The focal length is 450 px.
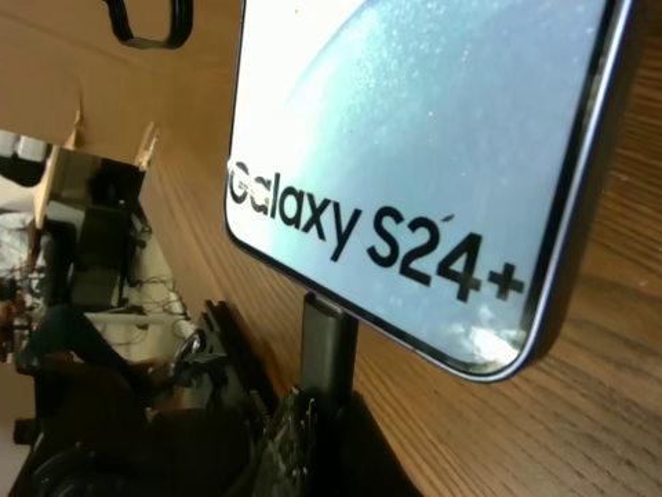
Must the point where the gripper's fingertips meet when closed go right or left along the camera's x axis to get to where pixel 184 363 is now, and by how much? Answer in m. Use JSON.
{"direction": "left", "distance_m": 0.129}

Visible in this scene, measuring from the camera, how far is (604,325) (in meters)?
0.174

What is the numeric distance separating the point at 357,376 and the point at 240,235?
0.204 meters

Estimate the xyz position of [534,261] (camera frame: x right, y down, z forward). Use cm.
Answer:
(2.3, 0.1, 4.9)

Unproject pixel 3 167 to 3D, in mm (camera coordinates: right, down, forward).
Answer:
(-807, -199, 1101)

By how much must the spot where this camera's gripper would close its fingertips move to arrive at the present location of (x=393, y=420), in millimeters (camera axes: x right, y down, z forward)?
(35, 62, 156)

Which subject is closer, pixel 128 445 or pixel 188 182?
pixel 128 445

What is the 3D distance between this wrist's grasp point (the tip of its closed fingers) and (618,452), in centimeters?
13.3

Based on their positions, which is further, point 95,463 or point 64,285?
point 64,285

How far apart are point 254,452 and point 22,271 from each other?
3.767 m

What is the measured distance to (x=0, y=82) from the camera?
0.602 meters

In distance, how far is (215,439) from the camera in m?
0.275

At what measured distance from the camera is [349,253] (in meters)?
0.071

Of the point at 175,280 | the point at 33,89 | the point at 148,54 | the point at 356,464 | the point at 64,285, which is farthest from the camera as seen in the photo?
the point at 64,285

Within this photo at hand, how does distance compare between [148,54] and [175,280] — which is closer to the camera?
[175,280]

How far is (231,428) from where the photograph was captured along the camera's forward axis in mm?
288

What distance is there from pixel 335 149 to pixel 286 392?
295 millimetres

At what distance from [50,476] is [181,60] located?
62.4 cm

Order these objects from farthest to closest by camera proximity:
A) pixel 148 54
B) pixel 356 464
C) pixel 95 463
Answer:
pixel 148 54, pixel 95 463, pixel 356 464

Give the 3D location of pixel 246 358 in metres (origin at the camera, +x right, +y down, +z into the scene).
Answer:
(-0.072, 0.093, 0.380)

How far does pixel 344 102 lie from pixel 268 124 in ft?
0.070

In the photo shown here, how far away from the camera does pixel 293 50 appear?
0.257 ft

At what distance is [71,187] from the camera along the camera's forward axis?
3.372 metres

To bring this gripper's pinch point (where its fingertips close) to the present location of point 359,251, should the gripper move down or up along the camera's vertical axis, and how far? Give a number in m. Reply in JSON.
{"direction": "up", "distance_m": 0.034}

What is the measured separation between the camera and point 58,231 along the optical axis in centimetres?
339.7

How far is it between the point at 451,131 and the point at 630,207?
15.5cm

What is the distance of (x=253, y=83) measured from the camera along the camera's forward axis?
0.088 m
